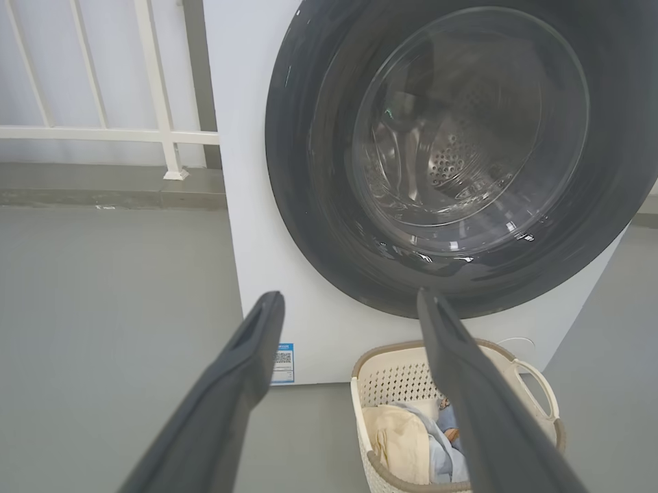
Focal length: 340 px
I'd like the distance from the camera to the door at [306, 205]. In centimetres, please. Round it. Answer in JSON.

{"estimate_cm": 41}

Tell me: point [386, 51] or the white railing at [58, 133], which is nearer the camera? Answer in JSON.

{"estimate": "point [386, 51]"}

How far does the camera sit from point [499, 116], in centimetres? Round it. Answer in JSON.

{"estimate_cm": 42}

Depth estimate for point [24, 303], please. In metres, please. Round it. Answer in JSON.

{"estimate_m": 0.79}

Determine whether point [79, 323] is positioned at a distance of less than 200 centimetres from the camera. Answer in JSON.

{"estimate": true}

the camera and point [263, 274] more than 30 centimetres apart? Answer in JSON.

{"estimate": true}

